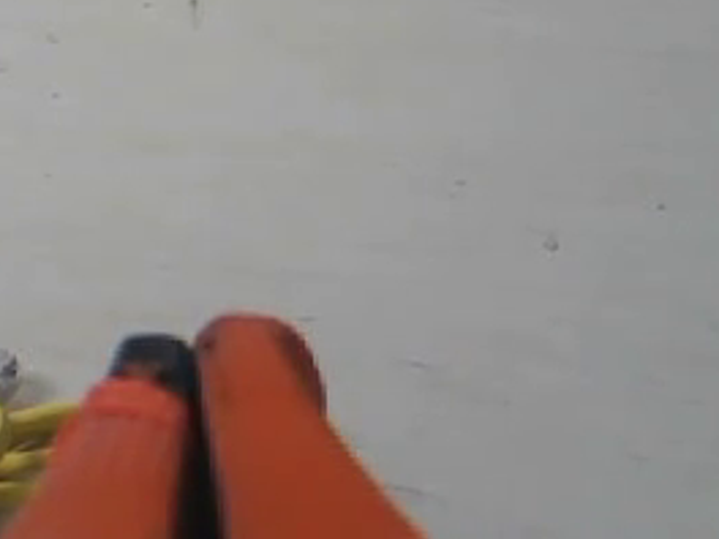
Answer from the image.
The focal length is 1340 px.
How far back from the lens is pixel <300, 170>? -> approx. 43.7 cm
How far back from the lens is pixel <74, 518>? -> approx. 8.6 cm
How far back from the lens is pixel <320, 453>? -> approx. 9.7 cm
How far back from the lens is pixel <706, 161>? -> approx. 44.4 cm
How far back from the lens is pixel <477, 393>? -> approx. 36.9 cm
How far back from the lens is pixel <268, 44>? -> approx. 49.3 cm
